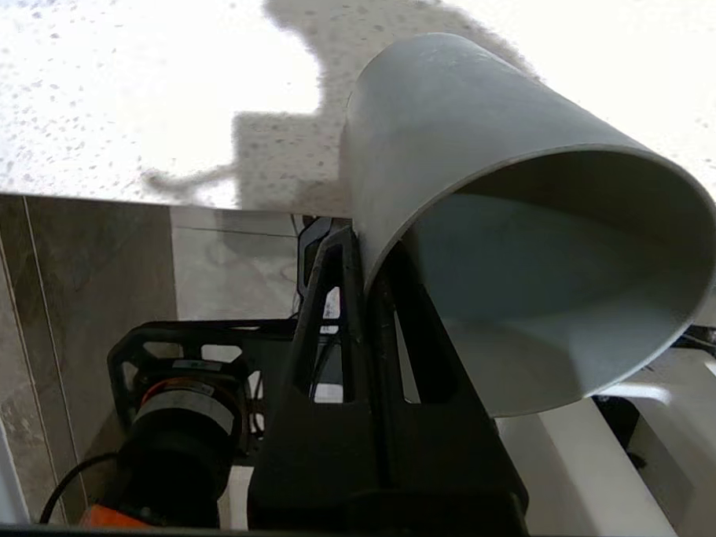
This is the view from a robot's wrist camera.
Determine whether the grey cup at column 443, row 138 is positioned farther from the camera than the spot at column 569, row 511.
no
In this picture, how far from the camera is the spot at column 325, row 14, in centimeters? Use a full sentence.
The spot at column 325, row 14 lies at roughly 24.7 centimeters from the camera.
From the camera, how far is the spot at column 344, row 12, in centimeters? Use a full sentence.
The spot at column 344, row 12 has a depth from the camera of 24.7 centimeters.
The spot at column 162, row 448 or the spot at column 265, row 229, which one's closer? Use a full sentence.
Looking at the spot at column 265, row 229 and the spot at column 162, row 448, what sits nearer the lens is the spot at column 162, row 448.
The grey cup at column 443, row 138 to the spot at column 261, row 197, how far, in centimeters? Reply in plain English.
Straight-line distance, the grey cup at column 443, row 138 to the spot at column 261, row 197: 18.6 centimeters.
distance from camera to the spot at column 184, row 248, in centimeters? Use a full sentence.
In camera coordinates, the spot at column 184, row 248 has a depth of 110.7 centimeters.
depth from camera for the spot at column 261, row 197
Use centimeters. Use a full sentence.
The range from the camera to the spot at column 261, row 197 is 28.7 centimeters.
